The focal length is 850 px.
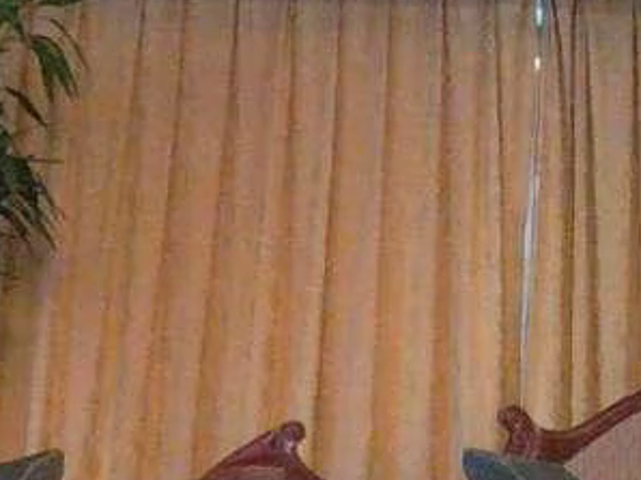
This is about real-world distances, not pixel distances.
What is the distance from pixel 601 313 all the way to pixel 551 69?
80.7 cm

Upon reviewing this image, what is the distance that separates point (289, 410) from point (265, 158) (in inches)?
32.39

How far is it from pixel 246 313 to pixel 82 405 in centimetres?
61.4

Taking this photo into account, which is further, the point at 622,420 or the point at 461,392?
the point at 461,392

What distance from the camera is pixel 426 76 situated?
2.87 metres

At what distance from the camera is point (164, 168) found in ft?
9.18

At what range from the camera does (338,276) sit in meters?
2.75

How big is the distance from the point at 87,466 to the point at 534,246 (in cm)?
159.5

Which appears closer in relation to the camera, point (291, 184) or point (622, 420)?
point (622, 420)

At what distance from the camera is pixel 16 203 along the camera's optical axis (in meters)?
2.42

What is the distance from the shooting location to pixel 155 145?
280.9cm

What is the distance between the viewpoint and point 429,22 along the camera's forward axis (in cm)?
289.9

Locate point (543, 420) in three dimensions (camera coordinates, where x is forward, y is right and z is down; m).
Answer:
(2.651, 0.672, 0.554)

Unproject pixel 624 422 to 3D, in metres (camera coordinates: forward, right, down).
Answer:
(2.188, 0.753, 0.459)

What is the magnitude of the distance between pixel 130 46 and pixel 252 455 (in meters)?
1.49

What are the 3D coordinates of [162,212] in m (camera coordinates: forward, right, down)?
(2.774, -0.525, -0.092)

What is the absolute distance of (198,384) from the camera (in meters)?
2.69

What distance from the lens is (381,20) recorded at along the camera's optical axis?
2.89 m

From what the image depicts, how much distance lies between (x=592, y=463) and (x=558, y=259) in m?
0.81

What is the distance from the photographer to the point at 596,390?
8.950 ft
